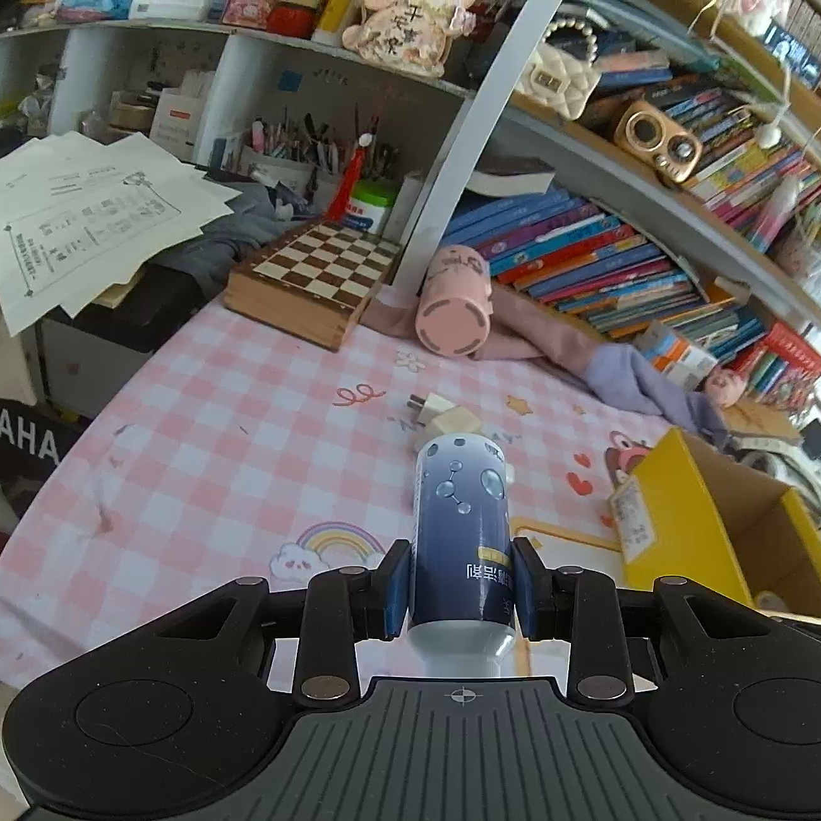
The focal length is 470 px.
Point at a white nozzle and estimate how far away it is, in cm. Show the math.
Pixel: (462, 537)
Edge pixels: (411, 548), (512, 550)
Apparent size = √((512 - 411)² + (550 - 548)²) = 101 px
True size ≈ 2.9 cm
Depth = focal length × true size / apparent size = 470 × 2.9 / 101 = 13.5 cm
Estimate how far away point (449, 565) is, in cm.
12.6
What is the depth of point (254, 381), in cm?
40.1
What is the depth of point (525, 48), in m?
0.439
